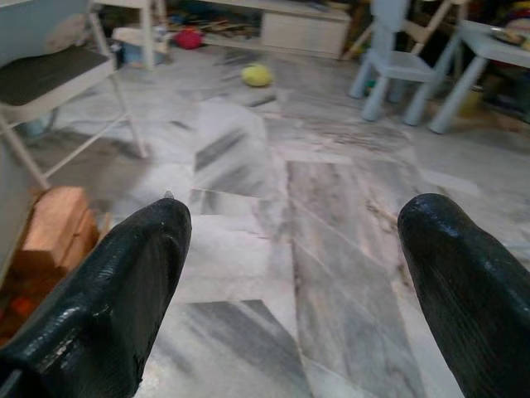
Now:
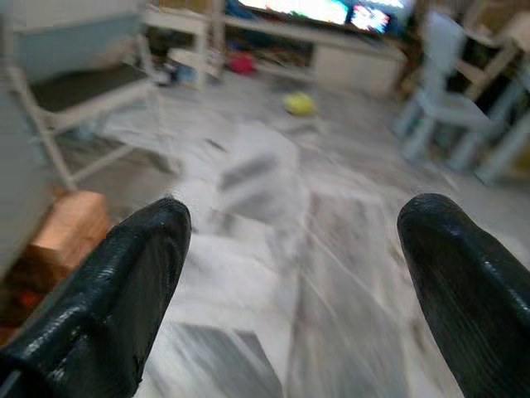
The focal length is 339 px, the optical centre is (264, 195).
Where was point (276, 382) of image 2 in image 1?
[289, 340]
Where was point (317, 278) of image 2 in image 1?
[307, 240]
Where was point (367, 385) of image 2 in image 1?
[369, 326]
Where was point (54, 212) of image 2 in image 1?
[37, 213]
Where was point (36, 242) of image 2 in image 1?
[25, 246]
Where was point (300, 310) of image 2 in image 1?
[297, 272]
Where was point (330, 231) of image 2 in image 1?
[310, 195]
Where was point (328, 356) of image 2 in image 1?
[331, 308]
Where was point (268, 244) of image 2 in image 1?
[255, 215]
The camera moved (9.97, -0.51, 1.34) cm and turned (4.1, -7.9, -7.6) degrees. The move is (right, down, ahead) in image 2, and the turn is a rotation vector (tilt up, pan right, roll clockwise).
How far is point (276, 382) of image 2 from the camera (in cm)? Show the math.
Same point in image 1: (289, 340)
Lens distortion: small
Without the rotation = (289, 340) rotated by (-4.1, 7.9, 7.6) degrees = (316, 378)
Parallax in x = 316 - 276 = 40 px
Pixels from centre = 316 - 264 = 52 px
Depth = (focal length * move right - pixels from centre * move ahead) / parallax = (339 * 9.97 - 52 * 1.34) / 40 = (3379.83 - 69.68) / 40 = 3310.15 / 40 = 82.8 cm
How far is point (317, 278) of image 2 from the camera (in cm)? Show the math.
Same point in image 1: (307, 240)
Lens distortion: small
Without the rotation = (307, 240) rotated by (-4.1, 7.9, 7.6) degrees = (348, 275)
Parallax in x = 348 - 317 = 31 px
Pixels from centre = 348 - 264 = 84 px
Depth = (focal length * move right - pixels from centre * move ahead) / parallax = (339 * 9.97 - 84 * 1.34) / 31 = (3379.83 - 112.56) / 31 = 3267.27 / 31 = 105.4 cm
